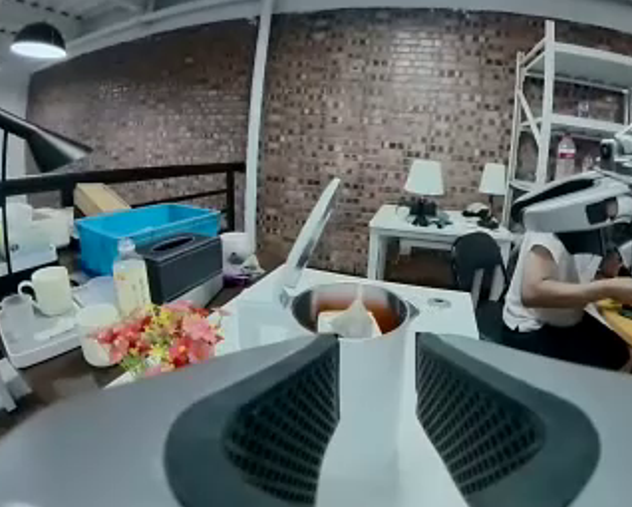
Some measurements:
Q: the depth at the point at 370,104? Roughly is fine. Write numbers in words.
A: two hundred seventeen centimetres
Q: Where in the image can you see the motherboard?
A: motherboard not visible
